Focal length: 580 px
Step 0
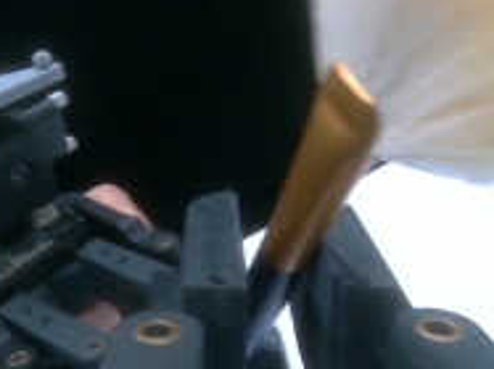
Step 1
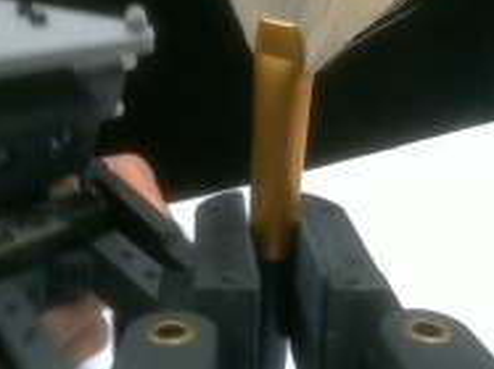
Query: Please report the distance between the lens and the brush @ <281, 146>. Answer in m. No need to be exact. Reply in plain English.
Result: From where the picture was taken, the brush @ <281, 146> is about 0.09 m away.
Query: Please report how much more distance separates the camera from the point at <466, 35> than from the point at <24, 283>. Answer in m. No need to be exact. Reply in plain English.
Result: Relative to the point at <24, 283>, the point at <466, 35> is further back by 1.12 m.
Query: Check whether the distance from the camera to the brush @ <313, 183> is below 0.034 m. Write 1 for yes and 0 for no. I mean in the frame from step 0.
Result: 0
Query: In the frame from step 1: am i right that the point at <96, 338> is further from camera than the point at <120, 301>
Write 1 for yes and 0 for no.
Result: 1
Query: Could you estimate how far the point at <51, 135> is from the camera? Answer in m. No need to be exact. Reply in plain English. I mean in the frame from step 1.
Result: Measured from the camera, the point at <51, 135> is 0.17 m away.
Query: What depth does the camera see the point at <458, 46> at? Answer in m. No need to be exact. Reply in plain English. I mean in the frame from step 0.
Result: The point at <458, 46> sits 0.06 m from the camera.
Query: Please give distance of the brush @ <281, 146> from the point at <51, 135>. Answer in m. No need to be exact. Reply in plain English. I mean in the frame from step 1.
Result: The direct distance between the brush @ <281, 146> and the point at <51, 135> works out to 0.10 m.
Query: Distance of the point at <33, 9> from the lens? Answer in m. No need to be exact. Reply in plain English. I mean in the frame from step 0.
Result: The z-distance from the camera to the point at <33, 9> is 0.84 m.
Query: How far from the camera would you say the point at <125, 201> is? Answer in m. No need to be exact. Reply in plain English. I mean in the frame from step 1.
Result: The estimated depth of the point at <125, 201> from the camera is 0.18 m.
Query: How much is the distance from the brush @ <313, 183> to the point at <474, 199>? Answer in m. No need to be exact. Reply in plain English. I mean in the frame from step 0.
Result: In the real scene, the brush @ <313, 183> and the point at <474, 199> are separated by 0.43 m, point to point.
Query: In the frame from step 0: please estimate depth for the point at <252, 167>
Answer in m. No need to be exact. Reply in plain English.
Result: The picture puts the point at <252, 167> at a depth of 1.03 m.
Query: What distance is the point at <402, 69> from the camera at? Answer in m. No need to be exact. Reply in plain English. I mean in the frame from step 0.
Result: The distance from the camera to the point at <402, 69> comes out to 0.07 m.
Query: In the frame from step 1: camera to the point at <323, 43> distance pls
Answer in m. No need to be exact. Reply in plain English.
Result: Judging by eye, the point at <323, 43> is 0.09 m from the camera.
